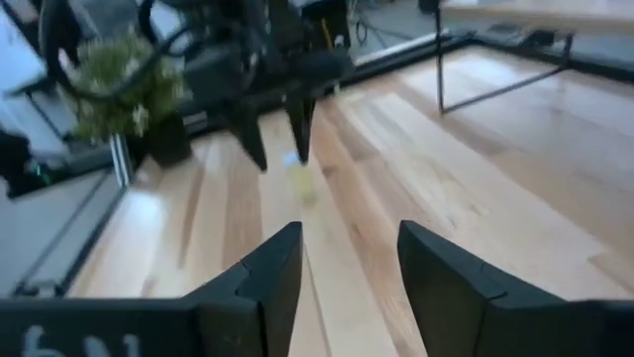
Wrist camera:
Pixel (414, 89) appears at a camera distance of 57.0 cm.
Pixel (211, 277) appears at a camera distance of 33.1 cm.
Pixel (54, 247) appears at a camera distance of 45.8 cm.
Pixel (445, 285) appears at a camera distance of 7.4 cm.
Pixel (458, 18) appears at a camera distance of 36.7 cm.
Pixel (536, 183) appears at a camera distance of 31.0 cm.
